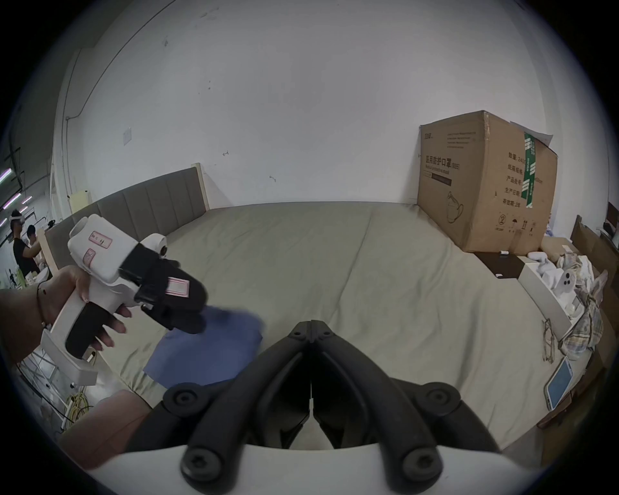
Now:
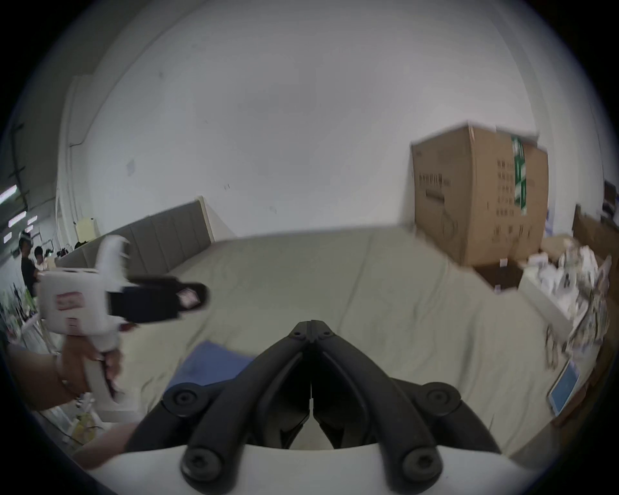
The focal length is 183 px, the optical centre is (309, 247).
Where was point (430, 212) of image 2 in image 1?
[434, 194]
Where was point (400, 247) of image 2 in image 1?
[402, 225]
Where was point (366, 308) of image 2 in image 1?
[368, 281]
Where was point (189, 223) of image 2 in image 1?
[184, 189]
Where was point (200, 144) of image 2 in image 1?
[200, 109]
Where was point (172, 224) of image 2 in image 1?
[166, 190]
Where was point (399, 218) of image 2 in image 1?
[401, 197]
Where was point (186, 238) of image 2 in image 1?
[180, 205]
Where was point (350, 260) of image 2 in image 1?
[351, 233]
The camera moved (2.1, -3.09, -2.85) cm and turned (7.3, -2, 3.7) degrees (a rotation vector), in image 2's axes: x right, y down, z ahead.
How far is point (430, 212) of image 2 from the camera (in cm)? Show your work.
Same point in image 1: (434, 194)
Lens distortion: too large to triangulate
Depth ~ 78.7 cm
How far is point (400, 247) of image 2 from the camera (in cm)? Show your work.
Same point in image 1: (402, 225)
Lens distortion: too large to triangulate
Depth ~ 75.1 cm
